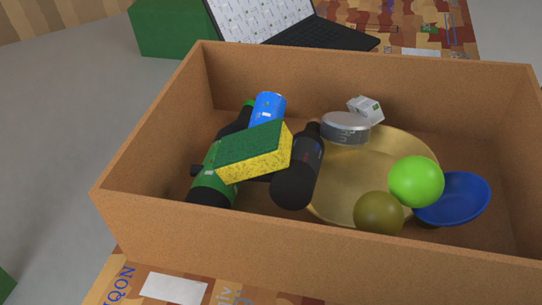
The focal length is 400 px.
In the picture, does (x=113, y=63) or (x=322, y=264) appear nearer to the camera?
(x=322, y=264)

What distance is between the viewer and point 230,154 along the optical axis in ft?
1.817

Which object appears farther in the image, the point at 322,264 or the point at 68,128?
the point at 68,128

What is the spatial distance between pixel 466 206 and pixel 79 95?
2344mm

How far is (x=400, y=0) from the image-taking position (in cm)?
124.0

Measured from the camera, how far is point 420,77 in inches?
28.33

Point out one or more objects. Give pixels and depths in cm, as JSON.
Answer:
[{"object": "can", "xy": [345, 129], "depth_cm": 63.6}, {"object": "box", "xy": [366, 109], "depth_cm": 69.3}, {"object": "sponge", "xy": [253, 152], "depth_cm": 53.0}, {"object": "bottle", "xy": [300, 170], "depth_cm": 53.3}]

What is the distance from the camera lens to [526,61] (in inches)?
93.28

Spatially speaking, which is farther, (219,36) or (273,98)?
(219,36)

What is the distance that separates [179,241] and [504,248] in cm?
49.1

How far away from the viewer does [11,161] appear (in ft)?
6.516

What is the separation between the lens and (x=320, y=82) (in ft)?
2.552

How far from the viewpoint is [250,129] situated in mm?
579

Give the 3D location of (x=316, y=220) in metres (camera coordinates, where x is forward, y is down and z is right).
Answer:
(0.665, 0.114, 0.076)

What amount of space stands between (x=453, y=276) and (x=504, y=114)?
1.359 feet

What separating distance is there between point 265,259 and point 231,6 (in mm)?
702

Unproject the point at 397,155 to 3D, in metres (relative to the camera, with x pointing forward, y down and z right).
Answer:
(0.705, 0.006, 0.226)

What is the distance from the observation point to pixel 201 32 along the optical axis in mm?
2405
